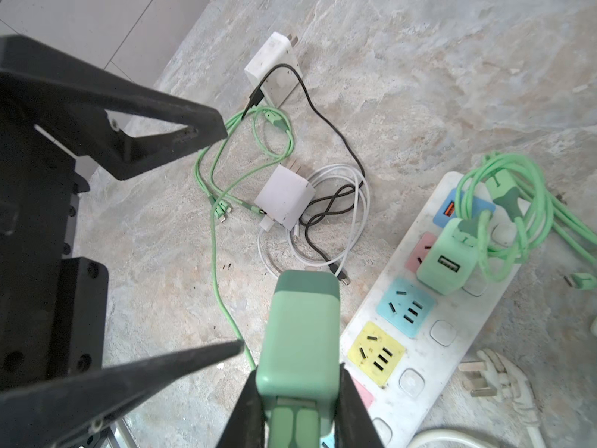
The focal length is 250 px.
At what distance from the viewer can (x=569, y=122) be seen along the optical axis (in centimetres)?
22.5

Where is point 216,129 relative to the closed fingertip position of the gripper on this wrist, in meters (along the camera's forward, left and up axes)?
(0.031, 0.039, 0.098)

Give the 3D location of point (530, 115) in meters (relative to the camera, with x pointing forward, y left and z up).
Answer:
(0.238, -0.216, 0.093)

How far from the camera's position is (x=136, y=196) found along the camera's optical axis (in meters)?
0.40

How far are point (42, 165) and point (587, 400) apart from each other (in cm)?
34.8

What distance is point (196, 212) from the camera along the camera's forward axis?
1.143 feet

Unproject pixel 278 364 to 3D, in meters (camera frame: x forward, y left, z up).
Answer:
(0.075, 0.006, -0.041)

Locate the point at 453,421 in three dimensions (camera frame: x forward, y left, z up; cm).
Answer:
(18.6, -12.3, -14.5)

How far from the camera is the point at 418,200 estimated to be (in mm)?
248

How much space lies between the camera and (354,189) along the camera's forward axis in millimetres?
271

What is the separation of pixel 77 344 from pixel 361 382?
18.2cm

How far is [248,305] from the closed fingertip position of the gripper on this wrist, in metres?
0.20

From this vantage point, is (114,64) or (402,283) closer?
(402,283)

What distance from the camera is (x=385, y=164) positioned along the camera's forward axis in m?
0.27

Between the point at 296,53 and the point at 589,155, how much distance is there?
0.34 metres

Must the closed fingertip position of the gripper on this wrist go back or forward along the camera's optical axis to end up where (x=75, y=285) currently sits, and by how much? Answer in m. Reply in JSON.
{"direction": "forward", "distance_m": 0.021}

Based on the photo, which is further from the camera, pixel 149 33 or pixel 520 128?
pixel 149 33

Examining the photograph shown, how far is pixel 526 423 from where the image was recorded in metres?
0.16

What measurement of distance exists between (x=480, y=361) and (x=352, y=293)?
111 mm

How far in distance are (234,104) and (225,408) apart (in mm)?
371

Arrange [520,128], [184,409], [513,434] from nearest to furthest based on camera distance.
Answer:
[513,434]
[520,128]
[184,409]

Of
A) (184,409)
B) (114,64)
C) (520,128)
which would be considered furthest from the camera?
(114,64)

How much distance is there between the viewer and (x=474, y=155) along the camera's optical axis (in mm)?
244

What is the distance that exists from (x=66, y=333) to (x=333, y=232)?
21.6 cm

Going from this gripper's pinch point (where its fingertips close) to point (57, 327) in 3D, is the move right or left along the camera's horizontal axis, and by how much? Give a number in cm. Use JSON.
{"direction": "left", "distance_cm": 10.3}

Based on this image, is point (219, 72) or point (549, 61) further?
point (219, 72)

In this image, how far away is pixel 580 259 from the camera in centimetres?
19.2
